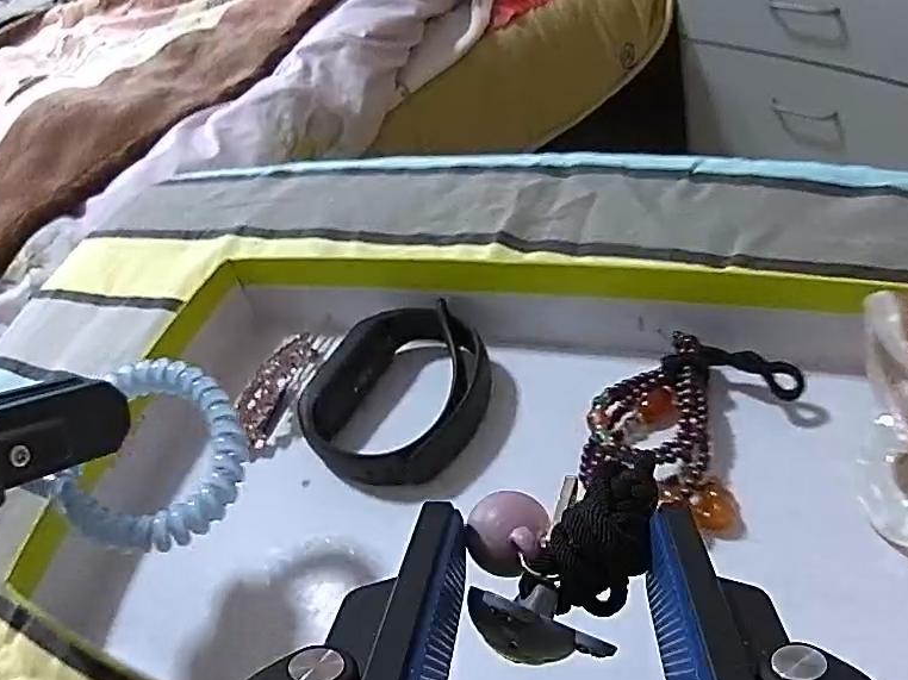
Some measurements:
The pink bead near (x=510, y=518) sits 0.12m from the camera.
From the lens, the black wristband is about 0.23m away.
The span of the black wristband from edge to edge is 0.06m.
